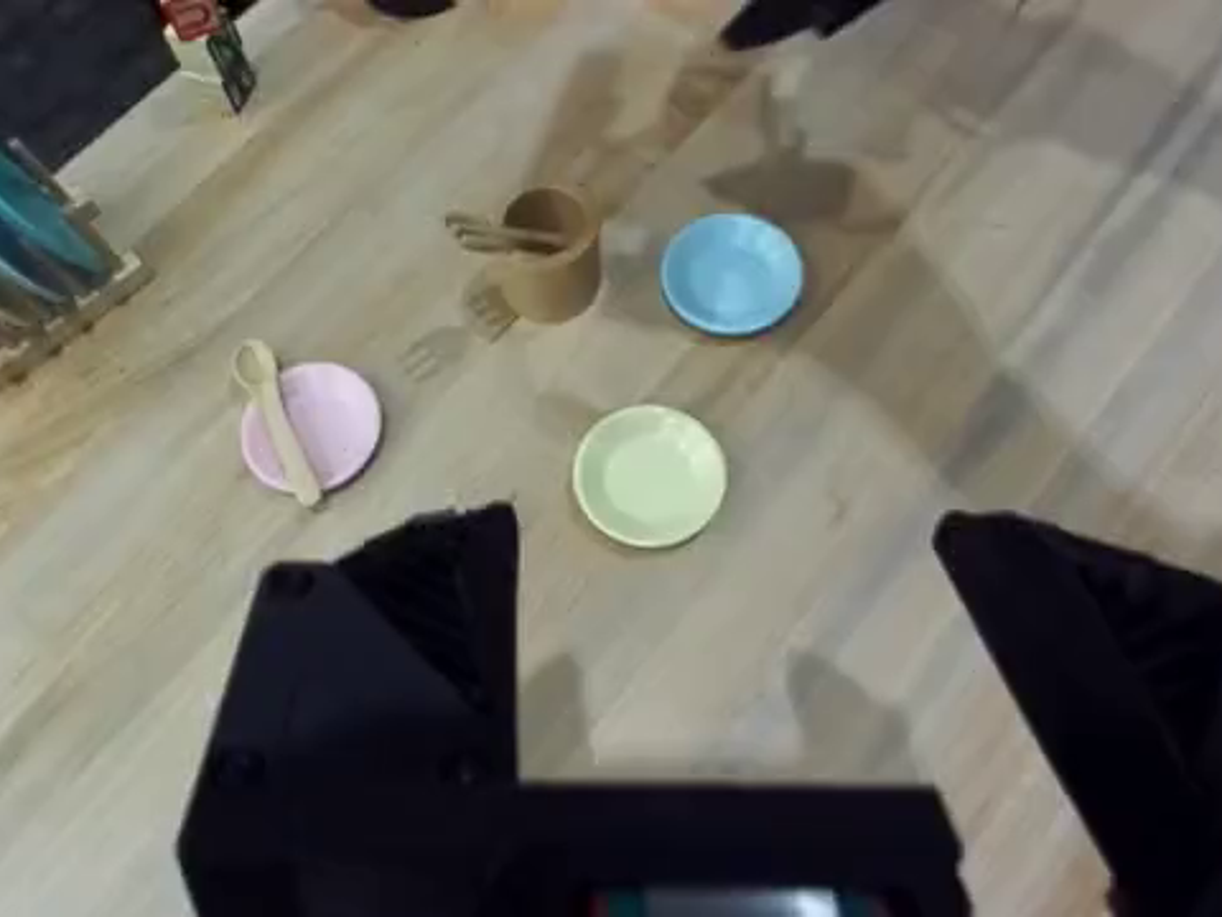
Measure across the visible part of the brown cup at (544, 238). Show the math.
Actual size: about 7.2 cm
Opposite edges: (544, 189), (544, 322)
Size in pixels = 322 - 189 = 133 px
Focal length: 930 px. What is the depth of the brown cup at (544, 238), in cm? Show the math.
Depth = focal length * actual size / size in pixels = 930 * 7.2 / 133 = 50.3 cm
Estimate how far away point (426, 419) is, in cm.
52.4
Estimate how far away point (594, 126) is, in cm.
58.8
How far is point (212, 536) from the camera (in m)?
0.510
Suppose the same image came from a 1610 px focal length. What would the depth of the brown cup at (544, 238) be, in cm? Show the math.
Depth = focal length * actual size / size in pixels = 1610 * 7.2 / 133 = 87.2 cm
